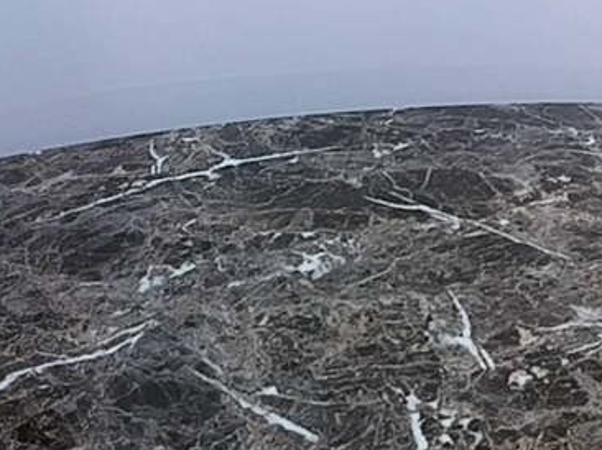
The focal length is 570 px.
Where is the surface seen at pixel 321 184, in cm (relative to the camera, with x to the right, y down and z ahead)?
(1.7, -3.4, 47.8)

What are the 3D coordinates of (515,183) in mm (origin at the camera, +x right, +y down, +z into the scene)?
(191, -39, 478)

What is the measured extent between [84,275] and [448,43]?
1.494ft

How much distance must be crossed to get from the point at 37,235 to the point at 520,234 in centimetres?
38.8

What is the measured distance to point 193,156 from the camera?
523mm

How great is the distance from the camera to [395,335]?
33.5cm

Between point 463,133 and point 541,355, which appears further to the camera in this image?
point 463,133

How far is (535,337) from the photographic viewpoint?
32.8cm

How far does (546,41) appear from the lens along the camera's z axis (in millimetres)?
620

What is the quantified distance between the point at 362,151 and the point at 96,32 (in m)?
0.295

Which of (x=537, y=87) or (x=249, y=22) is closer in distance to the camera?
(x=249, y=22)

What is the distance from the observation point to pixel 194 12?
1.762 feet

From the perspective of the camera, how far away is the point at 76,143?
0.588 meters

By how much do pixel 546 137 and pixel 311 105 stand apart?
25.9cm

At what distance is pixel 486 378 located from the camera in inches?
11.96

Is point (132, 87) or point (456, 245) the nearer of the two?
point (456, 245)

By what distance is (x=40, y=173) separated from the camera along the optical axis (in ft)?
1.681

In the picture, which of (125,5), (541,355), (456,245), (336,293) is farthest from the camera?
(125,5)

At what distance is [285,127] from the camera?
57.0 centimetres

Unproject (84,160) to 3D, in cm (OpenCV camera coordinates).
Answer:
(-21.3, -6.5, 52.8)

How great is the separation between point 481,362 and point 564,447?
2.90 inches

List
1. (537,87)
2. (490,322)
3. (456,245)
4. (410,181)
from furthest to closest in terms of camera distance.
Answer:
(537,87) > (410,181) > (456,245) > (490,322)

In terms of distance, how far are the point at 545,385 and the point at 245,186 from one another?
289 millimetres
